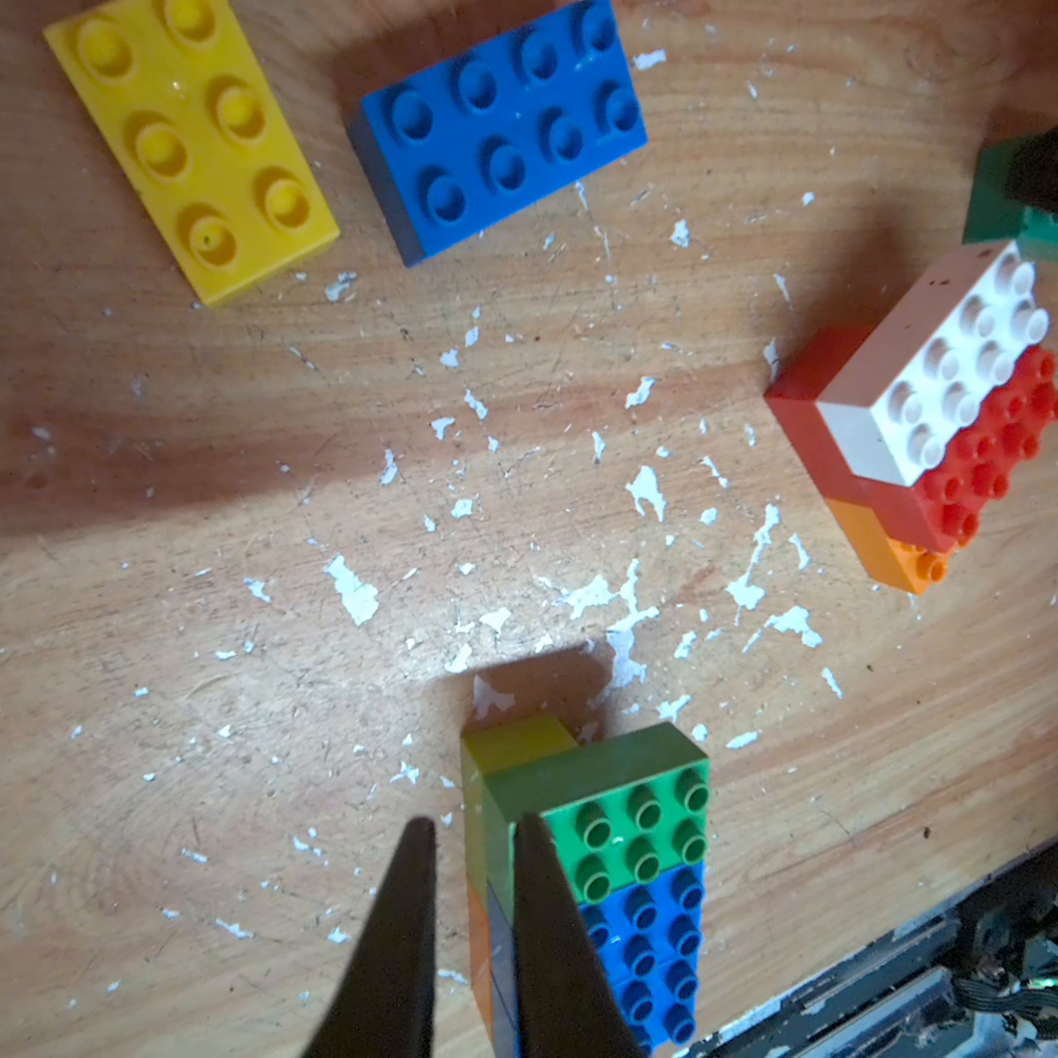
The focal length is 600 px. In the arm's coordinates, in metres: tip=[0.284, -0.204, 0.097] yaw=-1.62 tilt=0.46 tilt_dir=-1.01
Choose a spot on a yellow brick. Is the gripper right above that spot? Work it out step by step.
Yellow brick: pixel (161, 66)
Where the gripper would land: (366, 646)
Offset right in the picture ≈ -0.038 m
Offset up in the picture ≈ 0.121 m
Picture right, in the arm's axes = (cos(yaw), sin(yaw)) = (cos(-1.62), sin(-1.62)) = (-0.049, -0.999)
Picture up, in the arm's axes = (-sin(yaw), cos(yaw)) = (0.999, -0.049)
Move = offset right × picture right + offset up × picture up = -0.038 × (-0.049, -0.999) + 0.121 × (0.999, -0.049) = (0.123, 0.032) m
Target = tip + move = (0.284, -0.204) + (0.123, 0.032) = (0.407, -0.172) m
Length of the move = √(0.123² + 0.032²) = 0.127 m
Lined up (within 0.02 m)? 0.127 ≥ 0.02, so no
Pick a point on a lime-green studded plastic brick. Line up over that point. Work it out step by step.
Lime-green studded plastic brick: pixel (620, 795)
Where the gripper would land: (366, 646)
Offset right in the picture ≈ 0.060 m
Offset up in the picture ≈ -0.035 m
Picture right, in the arm's axes = (cos(yaw), sin(yaw)) = (cos(-1.62), sin(-1.62)) = (-0.049, -0.999)
Picture up, in the arm's axes = (-sin(yaw), cos(yaw)) = (0.999, -0.049)
Move = offset right × picture right + offset up × picture up = 0.060 × (-0.049, -0.999) + (-0.035) × (0.999, -0.049) = (-0.038, -0.058) m
Target = tip + move = (0.284, -0.204) + (-0.038, -0.058) = (0.246, -0.262) m
Length of the move = √((-0.038)² + (-0.058)²) = 0.069 m
Lined up before the move (within 0.02 m)? 0.069 ≥ 0.02, so no
